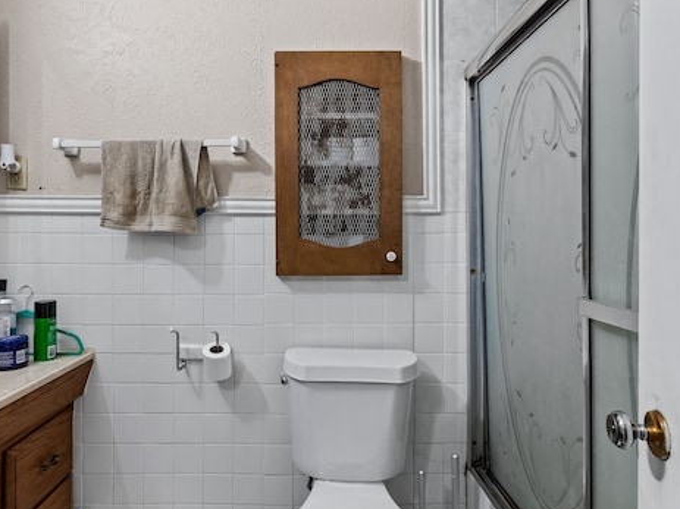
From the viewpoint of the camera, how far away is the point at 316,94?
1707 mm

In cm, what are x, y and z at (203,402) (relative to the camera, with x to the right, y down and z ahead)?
(-44, 48, 180)

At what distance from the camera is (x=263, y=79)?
1750mm

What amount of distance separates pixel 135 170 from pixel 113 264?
325 millimetres

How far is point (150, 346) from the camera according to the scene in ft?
5.93

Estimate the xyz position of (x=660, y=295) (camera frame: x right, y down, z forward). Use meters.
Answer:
(0.38, 0.05, 0.62)

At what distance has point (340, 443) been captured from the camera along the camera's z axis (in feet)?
5.19

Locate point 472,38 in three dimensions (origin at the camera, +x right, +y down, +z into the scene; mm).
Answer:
(430, -702, 1693)

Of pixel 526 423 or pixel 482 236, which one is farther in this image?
pixel 482 236

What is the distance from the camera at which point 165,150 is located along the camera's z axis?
5.57 feet

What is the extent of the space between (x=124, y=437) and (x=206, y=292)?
1.79 ft

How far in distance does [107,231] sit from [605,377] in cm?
153

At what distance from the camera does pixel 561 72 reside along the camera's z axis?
3.35 ft

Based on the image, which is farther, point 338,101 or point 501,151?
point 338,101

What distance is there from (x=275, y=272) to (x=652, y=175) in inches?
50.8

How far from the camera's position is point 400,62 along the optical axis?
168cm

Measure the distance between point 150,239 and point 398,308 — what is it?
84 centimetres

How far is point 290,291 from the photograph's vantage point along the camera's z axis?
1.77 m

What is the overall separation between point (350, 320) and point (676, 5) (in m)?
1.33

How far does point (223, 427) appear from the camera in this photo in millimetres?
1798
